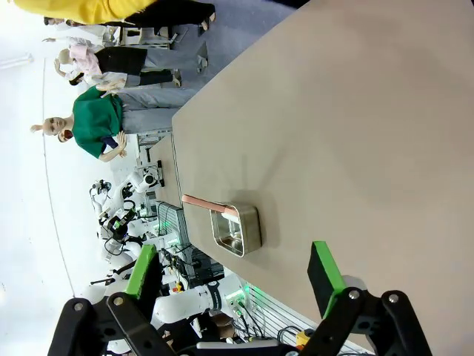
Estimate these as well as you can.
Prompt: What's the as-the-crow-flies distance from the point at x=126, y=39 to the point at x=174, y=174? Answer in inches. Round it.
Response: 77 in

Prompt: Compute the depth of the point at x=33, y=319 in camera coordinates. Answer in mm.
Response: 3234 mm

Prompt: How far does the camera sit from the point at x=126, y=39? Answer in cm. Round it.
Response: 278 cm

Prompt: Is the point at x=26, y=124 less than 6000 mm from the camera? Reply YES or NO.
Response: YES

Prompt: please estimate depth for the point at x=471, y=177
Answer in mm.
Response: 213 mm

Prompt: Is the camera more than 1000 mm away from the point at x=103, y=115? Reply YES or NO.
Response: YES

